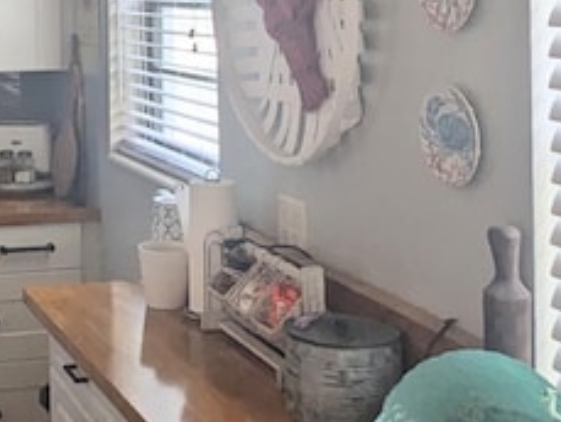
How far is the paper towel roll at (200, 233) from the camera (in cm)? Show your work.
Edge pixels: (193, 180), (202, 317)
Physical span ≈ 30.7 cm
Apparent span = √((202 − 193)² + (317 − 180)²) = 137 px
Focal length ≈ 1450 px
Depth = focal length × physical span / apparent span = 1450 × 30.7 / 137 = 324.9 cm
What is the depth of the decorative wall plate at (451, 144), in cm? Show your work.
Edge pixels: (454, 86), (454, 189)
Physical span ≈ 17.5 cm
Apparent span = 189 − 86 = 103 px
Depth = focal length × physical span / apparent span = 1450 × 17.5 / 103 = 246.4 cm
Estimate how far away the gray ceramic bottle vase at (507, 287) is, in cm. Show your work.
Edge pixels: (506, 226), (508, 356)
Physical span ≈ 20.2 cm
Apparent span = √((508 − 506)² + (356 − 226)²) = 130 px
Depth = focal length × physical span / apparent span = 1450 × 20.2 / 130 = 225.3 cm
